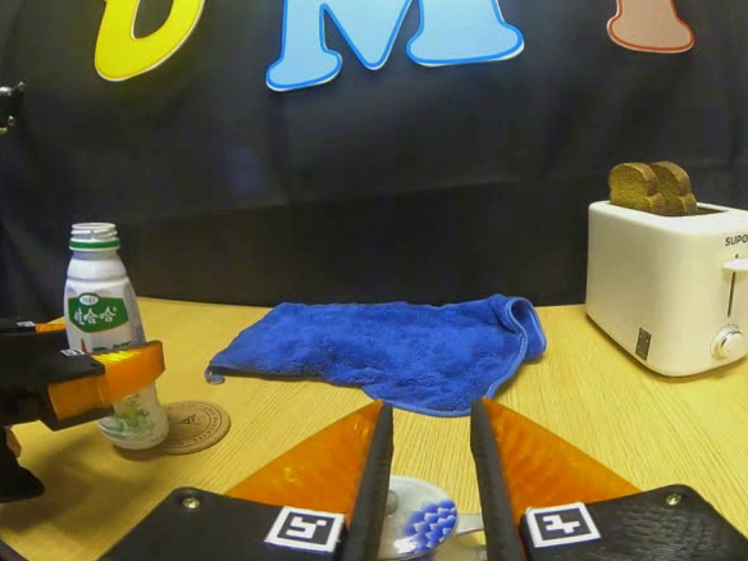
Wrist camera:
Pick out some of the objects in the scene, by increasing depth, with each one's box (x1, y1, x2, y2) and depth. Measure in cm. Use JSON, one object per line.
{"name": "round wooden coaster", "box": [158, 401, 231, 455], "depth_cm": 27.4}
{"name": "blue towel", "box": [205, 295, 546, 416], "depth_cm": 38.5}

